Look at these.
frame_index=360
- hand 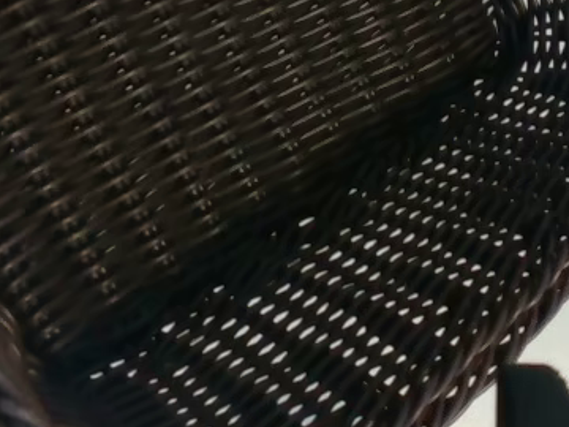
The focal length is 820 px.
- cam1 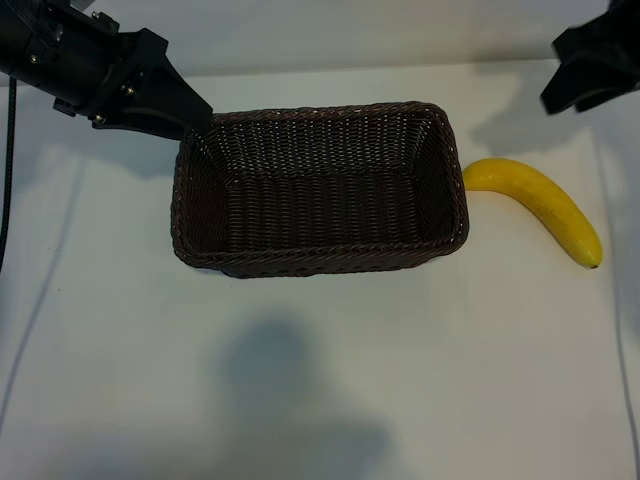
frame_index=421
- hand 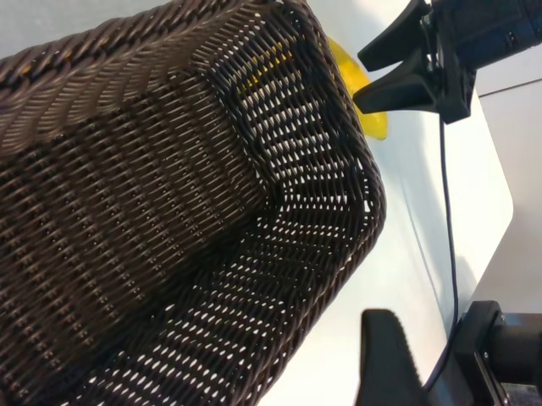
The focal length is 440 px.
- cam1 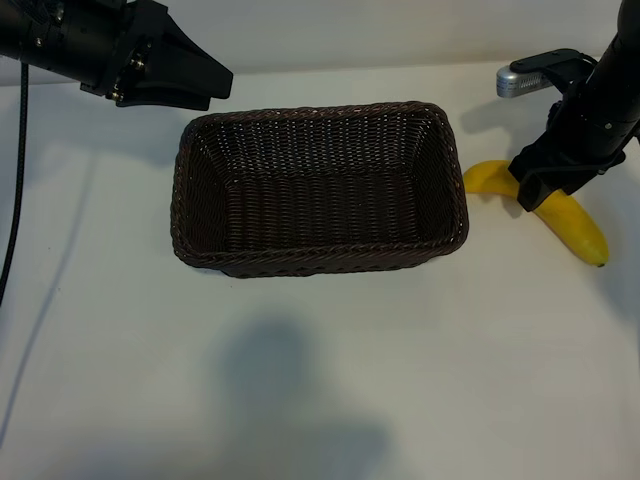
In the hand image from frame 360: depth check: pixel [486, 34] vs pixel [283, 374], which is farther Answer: Farther: pixel [486, 34]
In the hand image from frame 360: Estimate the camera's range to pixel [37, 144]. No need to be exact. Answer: Depth: 21 cm.
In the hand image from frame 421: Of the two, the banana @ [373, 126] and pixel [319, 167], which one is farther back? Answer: The banana @ [373, 126].
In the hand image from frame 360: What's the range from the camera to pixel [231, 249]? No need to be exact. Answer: I'd estimate 25 cm.
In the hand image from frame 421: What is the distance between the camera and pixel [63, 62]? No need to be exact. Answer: 17 cm.
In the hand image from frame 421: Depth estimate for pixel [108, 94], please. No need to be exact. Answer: The depth is 23 cm.
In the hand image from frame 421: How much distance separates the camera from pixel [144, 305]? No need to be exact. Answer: Estimated at 25 cm.
